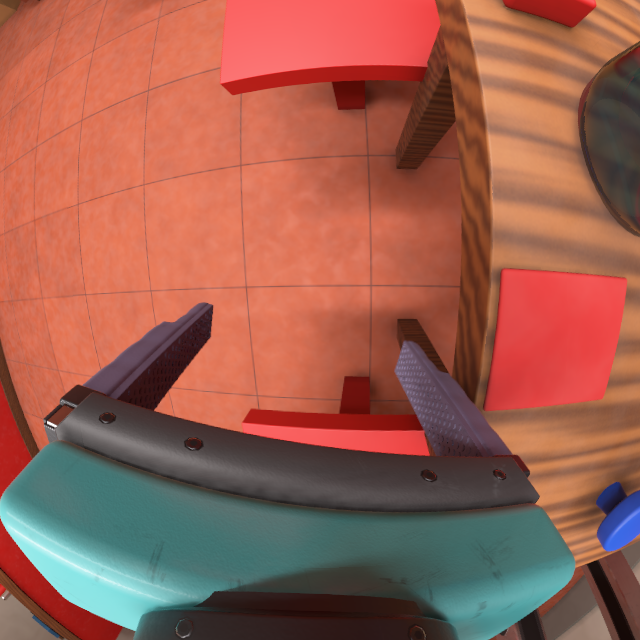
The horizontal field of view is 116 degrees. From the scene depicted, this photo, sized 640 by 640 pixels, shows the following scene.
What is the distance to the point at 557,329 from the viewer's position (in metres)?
0.131

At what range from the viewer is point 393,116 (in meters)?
0.766

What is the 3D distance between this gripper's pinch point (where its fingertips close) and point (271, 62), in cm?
41.0

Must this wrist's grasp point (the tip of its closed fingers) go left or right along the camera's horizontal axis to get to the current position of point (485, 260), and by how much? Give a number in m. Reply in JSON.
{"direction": "right", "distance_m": 0.090}

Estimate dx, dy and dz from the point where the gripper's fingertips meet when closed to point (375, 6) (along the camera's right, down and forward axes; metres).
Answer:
(0.091, -0.476, 0.088)

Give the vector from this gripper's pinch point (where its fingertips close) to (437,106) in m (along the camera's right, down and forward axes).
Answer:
(0.178, -0.321, 0.153)

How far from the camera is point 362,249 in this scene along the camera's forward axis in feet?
2.900

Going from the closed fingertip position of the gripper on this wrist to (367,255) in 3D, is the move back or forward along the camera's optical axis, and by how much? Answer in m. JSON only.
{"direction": "forward", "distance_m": 0.679}

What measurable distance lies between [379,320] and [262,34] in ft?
2.574

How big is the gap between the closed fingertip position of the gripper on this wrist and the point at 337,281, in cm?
72.4

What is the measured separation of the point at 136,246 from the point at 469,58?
1.142m

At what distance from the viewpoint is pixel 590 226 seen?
0.118 meters

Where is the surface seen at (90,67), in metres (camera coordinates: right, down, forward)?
(-1.007, -1.108, 0.797)

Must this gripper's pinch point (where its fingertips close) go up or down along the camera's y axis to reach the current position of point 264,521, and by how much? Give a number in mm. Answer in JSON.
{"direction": "down", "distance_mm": 25}

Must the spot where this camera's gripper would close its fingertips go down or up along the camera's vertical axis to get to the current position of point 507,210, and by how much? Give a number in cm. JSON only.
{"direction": "up", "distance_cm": 6.4}

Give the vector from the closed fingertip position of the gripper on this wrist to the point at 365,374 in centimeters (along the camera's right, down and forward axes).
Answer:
(15.3, 16.0, 77.5)

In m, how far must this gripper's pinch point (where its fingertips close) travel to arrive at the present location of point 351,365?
0.791

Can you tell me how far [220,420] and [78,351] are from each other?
30.44 inches

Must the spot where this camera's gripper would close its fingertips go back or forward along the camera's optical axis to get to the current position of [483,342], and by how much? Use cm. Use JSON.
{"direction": "back", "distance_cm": 6.4}

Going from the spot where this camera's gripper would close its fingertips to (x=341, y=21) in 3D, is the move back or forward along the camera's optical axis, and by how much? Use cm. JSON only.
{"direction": "forward", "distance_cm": 10.4}
